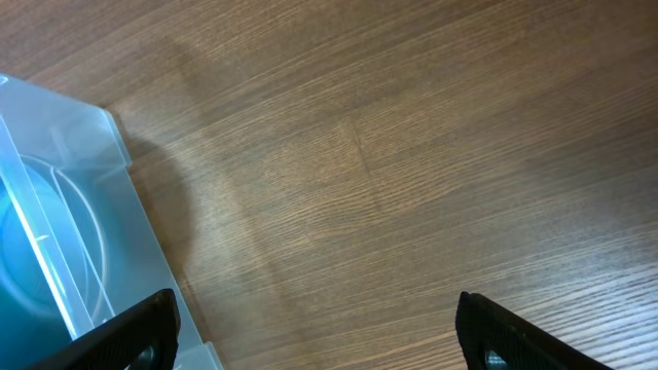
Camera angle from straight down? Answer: 9 deg
